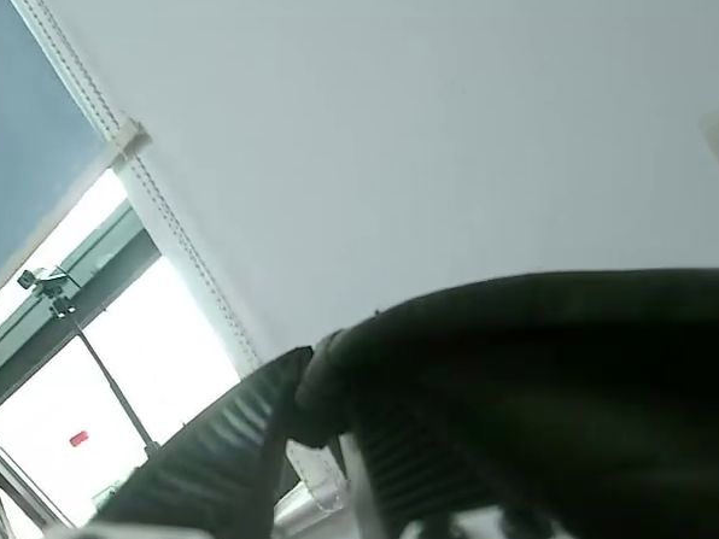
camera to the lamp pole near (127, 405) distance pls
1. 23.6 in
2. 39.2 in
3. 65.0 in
2. 39.2 in
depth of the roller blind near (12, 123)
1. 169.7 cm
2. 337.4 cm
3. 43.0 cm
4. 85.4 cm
4. 85.4 cm
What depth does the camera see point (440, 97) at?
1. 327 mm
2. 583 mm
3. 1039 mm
2. 583 mm
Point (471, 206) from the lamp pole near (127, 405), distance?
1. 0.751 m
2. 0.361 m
1. 0.751 m
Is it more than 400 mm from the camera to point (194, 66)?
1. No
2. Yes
2. Yes
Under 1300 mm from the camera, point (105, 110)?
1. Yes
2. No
1. Yes
